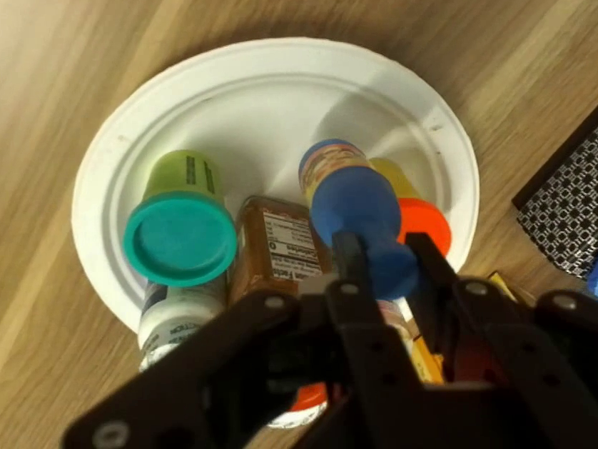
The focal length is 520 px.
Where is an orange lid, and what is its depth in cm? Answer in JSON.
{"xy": [420, 215], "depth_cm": 24.6}
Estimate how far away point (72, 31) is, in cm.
23.3
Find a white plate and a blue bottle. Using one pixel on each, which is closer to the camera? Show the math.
White plate: pixel (272, 94), depth ≈ 25.5 cm
Blue bottle: pixel (351, 198), depth ≈ 18.5 cm
Depths: 18.5 < 25.5
Closer: blue bottle
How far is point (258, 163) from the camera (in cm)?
28.0
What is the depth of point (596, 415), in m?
0.077
